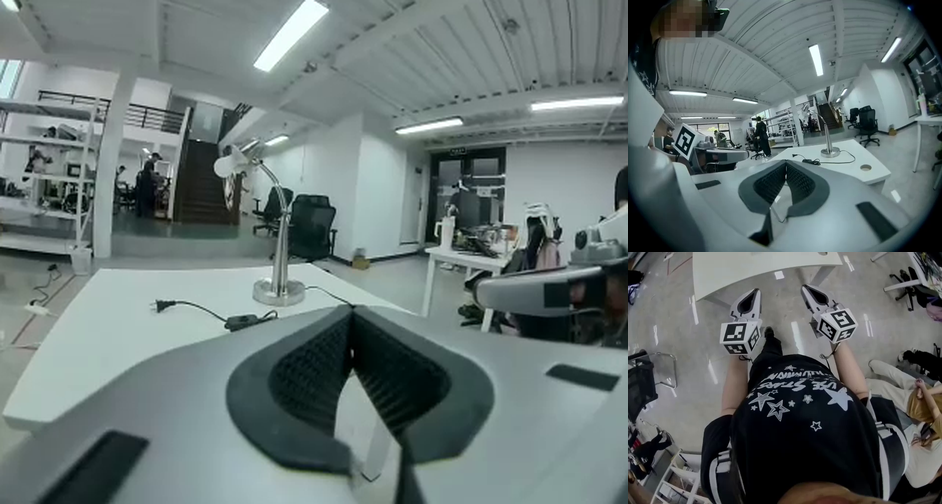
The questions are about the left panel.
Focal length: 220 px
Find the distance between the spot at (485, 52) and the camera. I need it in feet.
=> 4.3 feet.
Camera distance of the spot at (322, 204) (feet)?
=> 10.5 feet.
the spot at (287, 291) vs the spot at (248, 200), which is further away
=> The spot at (248, 200).
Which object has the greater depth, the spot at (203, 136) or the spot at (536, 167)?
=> The spot at (203, 136).
